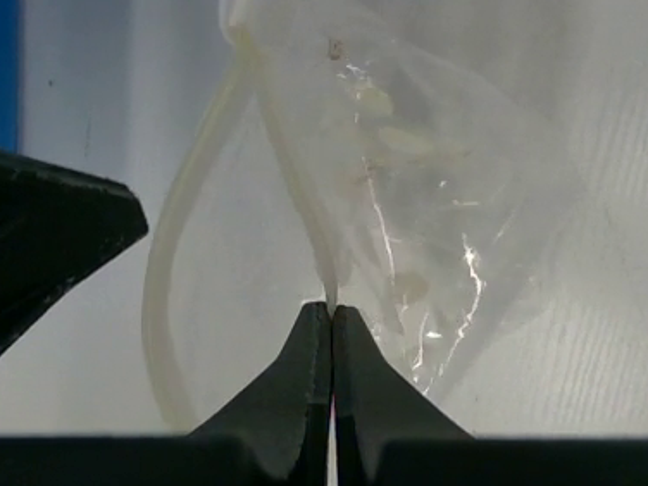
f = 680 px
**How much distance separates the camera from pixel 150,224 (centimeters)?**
approximately 31.4 cm

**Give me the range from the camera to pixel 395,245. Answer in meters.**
approximately 0.277 m

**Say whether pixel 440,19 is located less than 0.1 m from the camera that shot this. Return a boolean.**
false

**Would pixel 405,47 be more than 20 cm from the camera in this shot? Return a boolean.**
true

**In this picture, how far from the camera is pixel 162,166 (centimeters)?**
approximately 30.5 cm

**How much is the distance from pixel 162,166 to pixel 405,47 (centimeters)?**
approximately 12.1 cm

